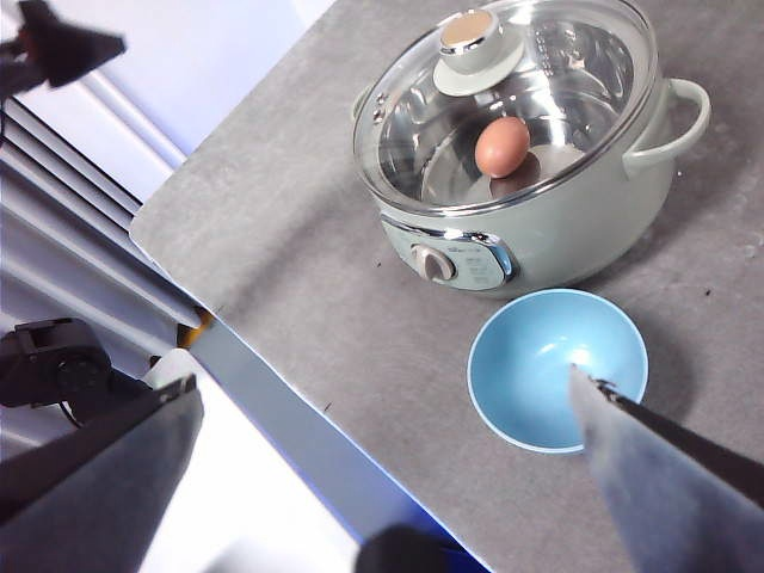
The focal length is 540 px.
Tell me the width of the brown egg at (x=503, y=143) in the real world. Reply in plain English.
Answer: Measured across, the brown egg at (x=503, y=143) comes to 2.1 inches.
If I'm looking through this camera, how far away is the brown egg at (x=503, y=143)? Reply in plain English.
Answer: The range from the camera to the brown egg at (x=503, y=143) is 18.0 inches.
